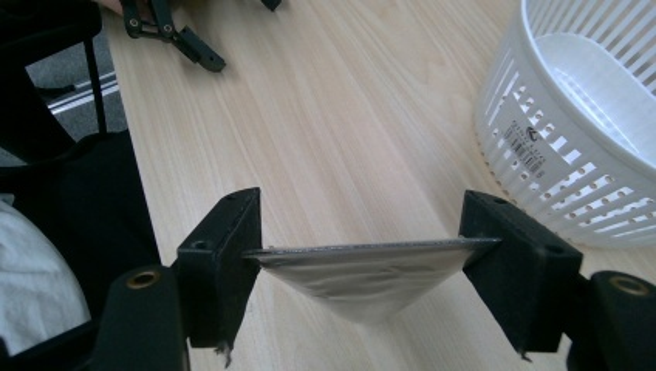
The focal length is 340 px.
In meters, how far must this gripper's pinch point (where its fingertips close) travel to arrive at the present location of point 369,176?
0.13

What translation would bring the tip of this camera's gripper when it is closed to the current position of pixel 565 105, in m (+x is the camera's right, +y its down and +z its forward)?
(0.092, -0.040, 0.029)

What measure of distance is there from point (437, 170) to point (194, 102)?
205 mm

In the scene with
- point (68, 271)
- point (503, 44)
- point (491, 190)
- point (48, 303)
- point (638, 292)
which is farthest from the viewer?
point (68, 271)

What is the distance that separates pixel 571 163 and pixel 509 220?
104 millimetres

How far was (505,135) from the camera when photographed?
0.19 meters

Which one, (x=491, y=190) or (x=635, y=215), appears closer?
(x=635, y=215)

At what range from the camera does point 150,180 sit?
0.849ft

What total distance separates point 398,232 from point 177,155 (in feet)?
0.59

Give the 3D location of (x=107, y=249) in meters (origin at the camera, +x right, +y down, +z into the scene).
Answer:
(-0.207, 0.061, 0.315)

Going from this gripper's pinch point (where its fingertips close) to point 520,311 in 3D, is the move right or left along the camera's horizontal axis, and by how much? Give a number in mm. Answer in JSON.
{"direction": "right", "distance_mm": 34}

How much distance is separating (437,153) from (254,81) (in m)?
0.16

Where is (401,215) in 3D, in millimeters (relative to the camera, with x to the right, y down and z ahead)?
(51, 21, 231)

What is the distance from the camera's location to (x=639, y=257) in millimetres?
206

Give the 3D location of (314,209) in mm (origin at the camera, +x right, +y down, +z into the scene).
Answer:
(-9, 17, 239)

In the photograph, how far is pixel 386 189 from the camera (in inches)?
9.41

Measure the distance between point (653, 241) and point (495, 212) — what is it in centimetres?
16.3

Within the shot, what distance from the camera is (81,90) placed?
1.15m

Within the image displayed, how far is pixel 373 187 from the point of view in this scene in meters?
0.24

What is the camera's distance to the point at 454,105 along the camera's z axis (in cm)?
25.8

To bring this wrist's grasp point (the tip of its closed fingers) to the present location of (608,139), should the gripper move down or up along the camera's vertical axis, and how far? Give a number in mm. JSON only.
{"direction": "up", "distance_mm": 24}

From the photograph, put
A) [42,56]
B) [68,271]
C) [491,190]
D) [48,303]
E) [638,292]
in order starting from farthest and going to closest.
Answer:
[42,56] → [68,271] → [48,303] → [491,190] → [638,292]

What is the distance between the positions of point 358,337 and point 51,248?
26.9cm

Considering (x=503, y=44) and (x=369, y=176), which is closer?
(x=503, y=44)

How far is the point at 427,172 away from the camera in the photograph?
24.1 cm

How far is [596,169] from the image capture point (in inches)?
5.74

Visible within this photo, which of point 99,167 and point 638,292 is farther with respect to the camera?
point 99,167
